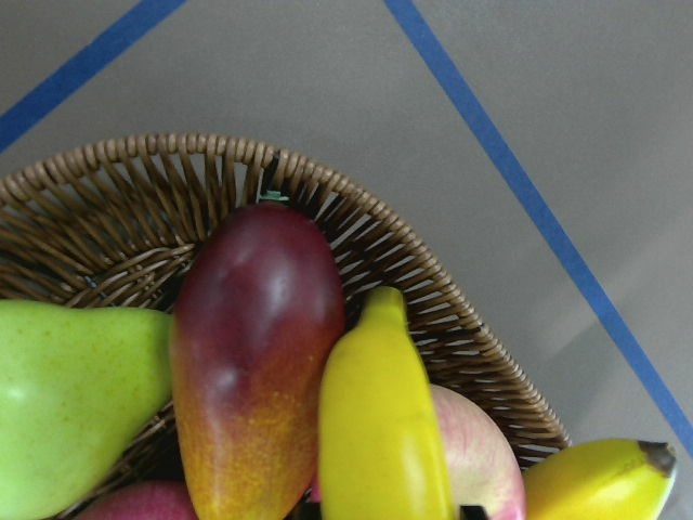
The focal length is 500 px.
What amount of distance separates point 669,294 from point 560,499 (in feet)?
0.45

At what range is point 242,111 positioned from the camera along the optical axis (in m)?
0.21

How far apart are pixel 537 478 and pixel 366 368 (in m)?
0.11

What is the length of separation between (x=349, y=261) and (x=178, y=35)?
11.3cm

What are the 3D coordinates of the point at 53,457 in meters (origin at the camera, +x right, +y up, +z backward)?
(-0.089, -0.061, -0.151)

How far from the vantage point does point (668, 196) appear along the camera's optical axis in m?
0.25

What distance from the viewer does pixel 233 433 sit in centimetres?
15.8

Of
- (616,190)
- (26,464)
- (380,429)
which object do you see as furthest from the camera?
(616,190)

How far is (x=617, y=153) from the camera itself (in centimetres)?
24.1

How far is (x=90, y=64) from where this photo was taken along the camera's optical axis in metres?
0.20

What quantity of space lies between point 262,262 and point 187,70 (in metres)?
0.10

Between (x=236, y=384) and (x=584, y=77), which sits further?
(x=584, y=77)

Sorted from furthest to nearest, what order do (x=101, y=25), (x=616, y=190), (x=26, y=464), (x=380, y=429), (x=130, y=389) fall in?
(x=616, y=190) > (x=101, y=25) > (x=130, y=389) > (x=26, y=464) > (x=380, y=429)

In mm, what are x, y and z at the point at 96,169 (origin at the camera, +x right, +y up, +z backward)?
(-83, 30, -167)

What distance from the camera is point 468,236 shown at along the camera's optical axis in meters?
0.24

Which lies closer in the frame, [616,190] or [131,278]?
[131,278]

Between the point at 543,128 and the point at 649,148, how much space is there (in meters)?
0.06

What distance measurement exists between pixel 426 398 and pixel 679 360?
21.2 cm

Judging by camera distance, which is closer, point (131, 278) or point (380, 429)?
point (380, 429)

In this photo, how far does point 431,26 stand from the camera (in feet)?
0.70

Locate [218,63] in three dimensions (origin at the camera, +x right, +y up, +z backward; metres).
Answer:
(-0.052, 0.079, -0.203)

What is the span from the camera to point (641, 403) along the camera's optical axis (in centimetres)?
27.4

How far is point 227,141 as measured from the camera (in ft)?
0.56
